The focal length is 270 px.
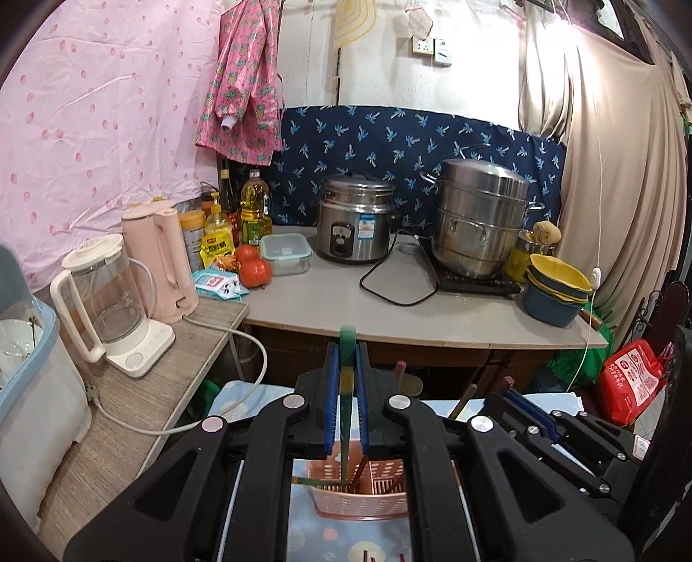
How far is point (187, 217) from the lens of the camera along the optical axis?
26.14 inches

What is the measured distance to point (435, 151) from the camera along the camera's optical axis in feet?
2.86

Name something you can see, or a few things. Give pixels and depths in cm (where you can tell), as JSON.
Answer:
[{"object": "grey counter", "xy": [346, 302], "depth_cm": 65.6}, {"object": "red bag", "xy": [632, 381]}, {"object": "glass kettle", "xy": [106, 302]}, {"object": "rice cooker", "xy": [357, 224], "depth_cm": 75.4}, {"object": "green chopstick", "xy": [347, 381]}, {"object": "pink slotted utensil basket", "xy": [361, 497], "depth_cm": 18.2}]

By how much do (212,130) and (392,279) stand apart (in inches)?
29.87

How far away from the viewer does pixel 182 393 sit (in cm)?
33.9

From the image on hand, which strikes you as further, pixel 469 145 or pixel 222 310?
pixel 469 145

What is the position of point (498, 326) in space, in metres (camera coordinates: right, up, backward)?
(0.387, -0.118, -0.592)

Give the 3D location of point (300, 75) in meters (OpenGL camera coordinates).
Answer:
(-0.192, 0.859, -0.860)

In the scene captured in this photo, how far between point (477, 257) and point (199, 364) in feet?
2.32

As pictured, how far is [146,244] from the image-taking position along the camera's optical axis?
15.44 inches

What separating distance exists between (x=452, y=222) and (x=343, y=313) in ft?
1.24

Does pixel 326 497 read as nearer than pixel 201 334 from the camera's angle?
Yes

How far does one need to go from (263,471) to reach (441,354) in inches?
28.56

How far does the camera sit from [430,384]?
1.05m

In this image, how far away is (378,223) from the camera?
774mm

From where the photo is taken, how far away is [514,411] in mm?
125

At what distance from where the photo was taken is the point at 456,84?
815mm

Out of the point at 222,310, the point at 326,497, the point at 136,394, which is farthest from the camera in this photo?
the point at 222,310
